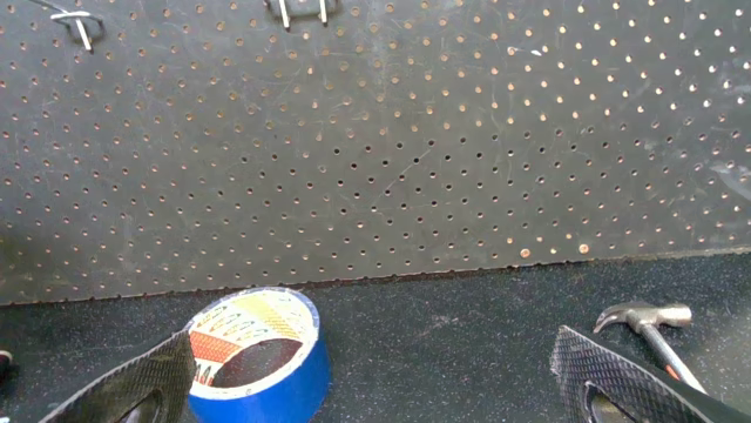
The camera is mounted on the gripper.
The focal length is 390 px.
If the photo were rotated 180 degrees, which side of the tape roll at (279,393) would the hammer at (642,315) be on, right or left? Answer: left
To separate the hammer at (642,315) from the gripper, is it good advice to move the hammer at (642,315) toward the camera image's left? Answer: no
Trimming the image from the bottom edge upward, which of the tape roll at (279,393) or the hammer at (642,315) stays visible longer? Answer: the hammer
